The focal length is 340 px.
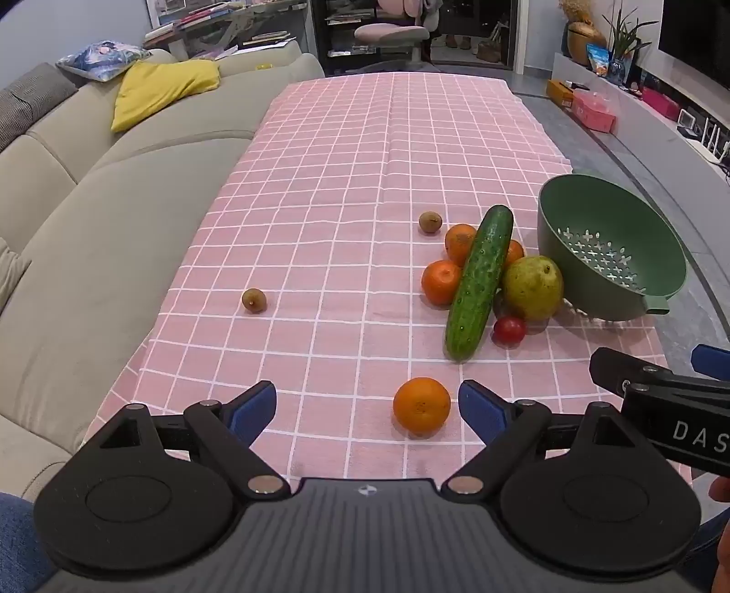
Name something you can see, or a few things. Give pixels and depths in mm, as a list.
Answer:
- cherry tomato [509,330]: 319 mm
- lone orange [421,404]: 265 mm
- green colander [612,248]: 397 mm
- green pear [533,287]: 298 mm
- pink checked cloth [346,183]: 524 mm
- cucumber [479,282]: 312 mm

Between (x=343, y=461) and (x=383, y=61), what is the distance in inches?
116.35

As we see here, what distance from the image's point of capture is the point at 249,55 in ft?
4.014

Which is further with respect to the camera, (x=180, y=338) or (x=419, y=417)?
(x=180, y=338)

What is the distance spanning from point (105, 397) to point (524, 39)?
3.546 m

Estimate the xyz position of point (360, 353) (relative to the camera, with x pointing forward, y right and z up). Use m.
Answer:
(0.342, -0.009, -0.048)

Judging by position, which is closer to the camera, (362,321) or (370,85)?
(362,321)

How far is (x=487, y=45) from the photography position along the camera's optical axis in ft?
9.077

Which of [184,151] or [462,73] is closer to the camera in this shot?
[184,151]

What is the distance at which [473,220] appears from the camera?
450mm

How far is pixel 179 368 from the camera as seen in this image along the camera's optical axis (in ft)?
1.134

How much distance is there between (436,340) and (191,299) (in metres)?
0.309

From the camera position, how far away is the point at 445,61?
2627 mm

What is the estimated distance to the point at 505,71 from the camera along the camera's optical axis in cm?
242.8

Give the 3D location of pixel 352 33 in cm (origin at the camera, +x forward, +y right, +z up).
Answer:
(220.5, -13.7, 228.7)

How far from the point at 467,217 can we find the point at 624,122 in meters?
2.046

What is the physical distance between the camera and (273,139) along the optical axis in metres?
0.668

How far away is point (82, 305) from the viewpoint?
16.52 inches
